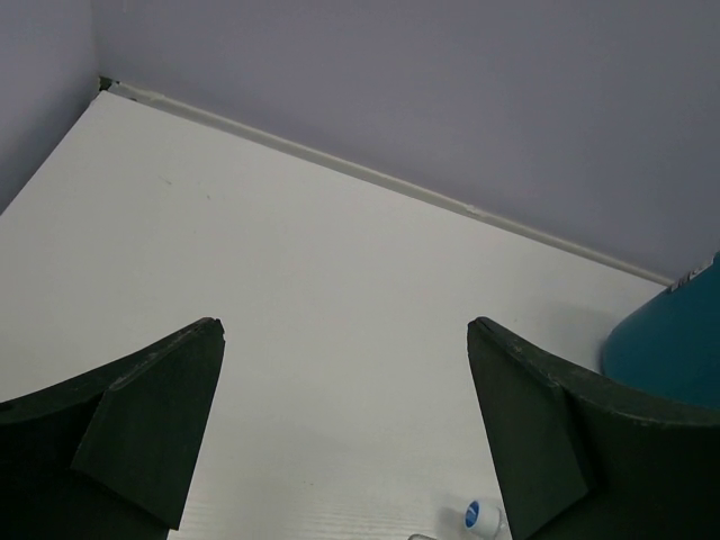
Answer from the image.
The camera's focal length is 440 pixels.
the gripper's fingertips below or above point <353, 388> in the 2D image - above
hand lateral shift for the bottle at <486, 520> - right: 12 cm
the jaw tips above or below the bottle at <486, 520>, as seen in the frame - above
